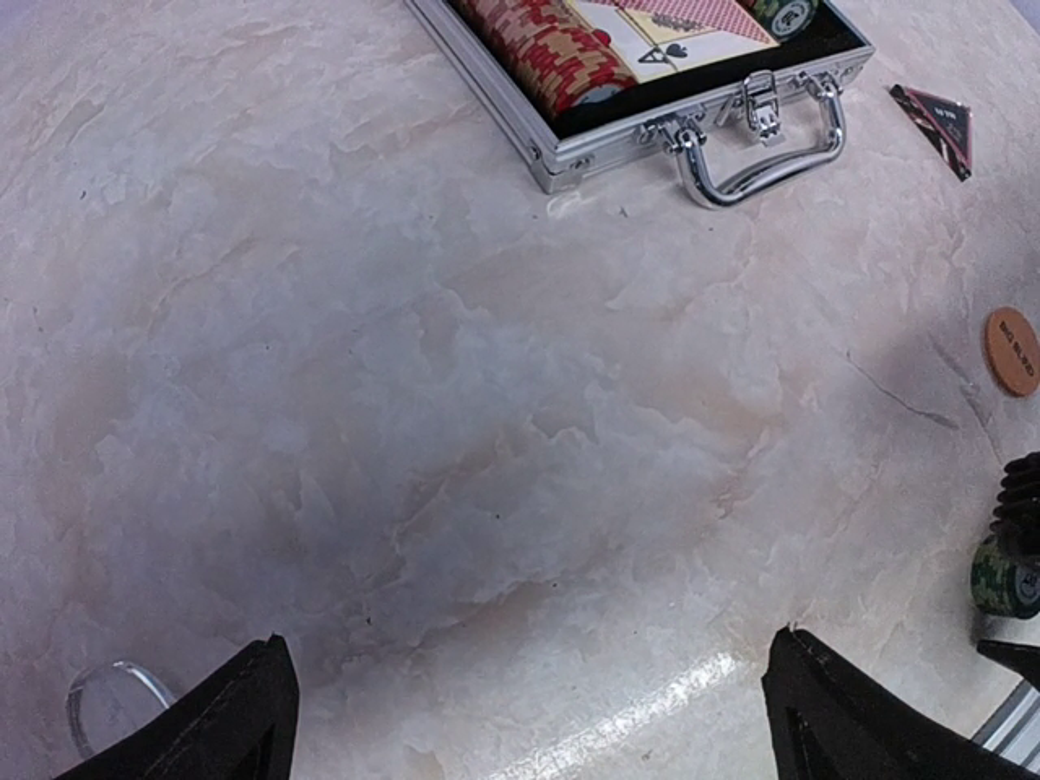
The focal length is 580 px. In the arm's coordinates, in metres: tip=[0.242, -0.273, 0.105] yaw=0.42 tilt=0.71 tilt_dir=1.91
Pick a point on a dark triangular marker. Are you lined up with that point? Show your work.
Dark triangular marker: at (944, 121)
Where the gripper would land if it went straight down: (508, 609)
Gap right in the picture ≈ 0.260 m
Gap up in the picture ≈ 0.237 m
Picture right, in the arm's axes = (cos(yaw), sin(yaw)) = (cos(0.42), sin(0.42)) = (0.913, 0.408)
Picture up, in the arm's axes = (-sin(yaw), cos(yaw)) = (-0.408, 0.913)
Move = gap right × picture right + gap up × picture up = 0.260 × (0.913, 0.408) + 0.237 × (-0.408, 0.913) = (0.141, 0.322) m
Target = tip + move = (0.242, -0.273) + (0.141, 0.322) = (0.383, 0.049) m
Length of the move = √(0.141² + 0.322²) = 0.352 m
Lined up (within 0.02 m)? 0.352 ≥ 0.02, so no
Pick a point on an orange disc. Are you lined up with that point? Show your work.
Orange disc: at (1013, 348)
Where the gripper would land if it went straight down: (508, 609)
Gap right in the picture ≈ 0.264 m
Gap up in the picture ≈ 0.097 m
Picture right, in the arm's axes = (cos(yaw), sin(yaw)) = (cos(0.42), sin(0.42)) = (0.913, 0.408)
Picture up, in the arm's axes = (-sin(yaw), cos(yaw)) = (-0.408, 0.913)
Move = gap right × picture right + gap up × picture up = 0.264 × (0.913, 0.408) + 0.097 × (-0.408, 0.913) = (0.201, 0.196) m
Target = tip + move = (0.242, -0.273) + (0.201, 0.196) = (0.443, -0.077) m
Length of the move = √(0.201² + 0.196²) = 0.281 m
Lined up (within 0.02 m)? 0.281 ≥ 0.02, so no
